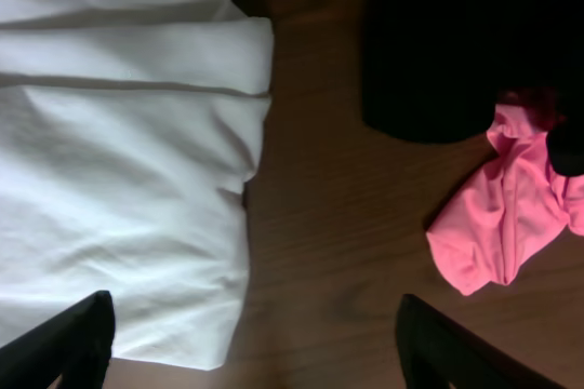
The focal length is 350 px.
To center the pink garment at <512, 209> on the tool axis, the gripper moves 17 centimetres to the right and 4 centimetres down.
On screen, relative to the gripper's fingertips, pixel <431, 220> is higher.
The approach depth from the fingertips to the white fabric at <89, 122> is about 11 centimetres.
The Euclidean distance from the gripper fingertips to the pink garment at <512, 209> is 22 centimetres.
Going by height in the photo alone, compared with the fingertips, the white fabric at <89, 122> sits higher.
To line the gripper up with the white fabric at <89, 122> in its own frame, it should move 9 centimetres to the left and 3 centimetres up.
